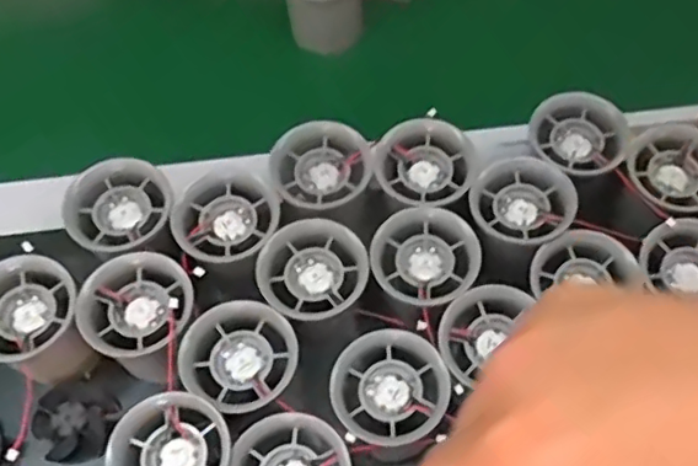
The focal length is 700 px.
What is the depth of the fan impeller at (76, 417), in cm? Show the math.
Endpoints: (32, 418), (119, 418)
Actual span ≈ 4.6 cm
Span in the image = 119 - 32 = 87 px
Distance = focal length * actual span / span in the image = 700 * 4.6 / 87 = 37.0 cm
